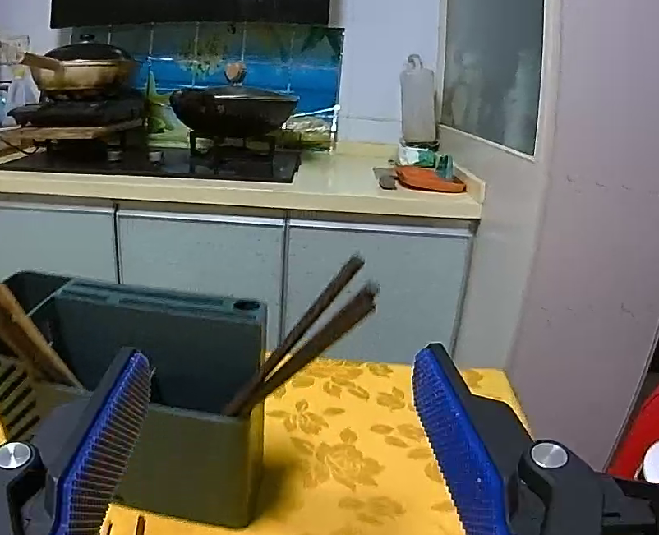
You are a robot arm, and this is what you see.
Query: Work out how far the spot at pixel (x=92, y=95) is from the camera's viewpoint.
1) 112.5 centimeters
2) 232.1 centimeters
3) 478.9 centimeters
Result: 1
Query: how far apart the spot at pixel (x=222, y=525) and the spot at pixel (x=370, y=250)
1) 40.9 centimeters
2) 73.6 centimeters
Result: 2
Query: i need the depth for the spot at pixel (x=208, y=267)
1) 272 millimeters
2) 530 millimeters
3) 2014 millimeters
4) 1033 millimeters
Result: 4
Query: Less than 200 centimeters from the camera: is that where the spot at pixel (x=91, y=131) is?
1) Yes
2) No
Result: 1
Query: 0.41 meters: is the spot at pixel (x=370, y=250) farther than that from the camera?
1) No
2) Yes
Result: 2
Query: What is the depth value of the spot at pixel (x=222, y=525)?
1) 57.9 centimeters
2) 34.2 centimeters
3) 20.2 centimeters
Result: 2
